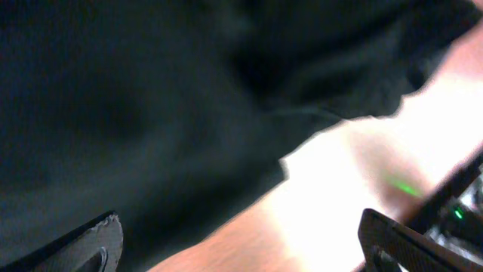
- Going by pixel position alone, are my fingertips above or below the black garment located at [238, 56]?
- Below.
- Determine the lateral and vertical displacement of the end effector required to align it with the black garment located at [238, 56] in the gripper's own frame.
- Left 0.1 in; up 1.9 in.
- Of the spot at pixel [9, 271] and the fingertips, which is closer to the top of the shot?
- The fingertips.
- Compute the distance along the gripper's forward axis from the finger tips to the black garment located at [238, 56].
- 3.8 in.
